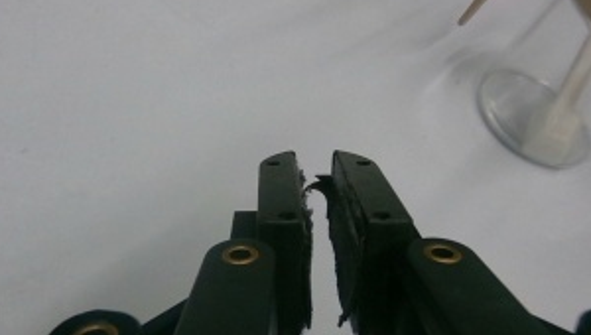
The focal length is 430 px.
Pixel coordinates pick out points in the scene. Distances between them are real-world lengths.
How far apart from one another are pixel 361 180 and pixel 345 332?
3.82 inches

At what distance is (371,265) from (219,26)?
20.3 cm

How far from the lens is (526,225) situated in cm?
22.2

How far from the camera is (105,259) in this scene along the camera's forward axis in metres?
0.165

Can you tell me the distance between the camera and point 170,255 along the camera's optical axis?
0.172 metres

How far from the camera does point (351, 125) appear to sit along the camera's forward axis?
0.762ft

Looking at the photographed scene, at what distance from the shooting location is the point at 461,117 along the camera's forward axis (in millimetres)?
256

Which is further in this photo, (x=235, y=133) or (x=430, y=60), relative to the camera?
(x=430, y=60)

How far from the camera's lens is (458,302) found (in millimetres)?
64

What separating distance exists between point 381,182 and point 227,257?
40 millimetres

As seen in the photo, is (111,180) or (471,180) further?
(471,180)

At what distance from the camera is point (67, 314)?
15.1 cm

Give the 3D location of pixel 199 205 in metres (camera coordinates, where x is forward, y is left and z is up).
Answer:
(0.187, 0.042, -0.017)

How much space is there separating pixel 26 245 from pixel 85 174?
0.123 ft

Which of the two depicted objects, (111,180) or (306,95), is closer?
(111,180)

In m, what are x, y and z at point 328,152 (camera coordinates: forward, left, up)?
(0.219, -0.016, 0.007)

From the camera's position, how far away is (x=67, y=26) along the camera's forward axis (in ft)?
0.739

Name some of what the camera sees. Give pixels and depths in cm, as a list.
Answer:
- pale stick [572,97]: 21.8 cm
- jar [534,115]: 23.6 cm
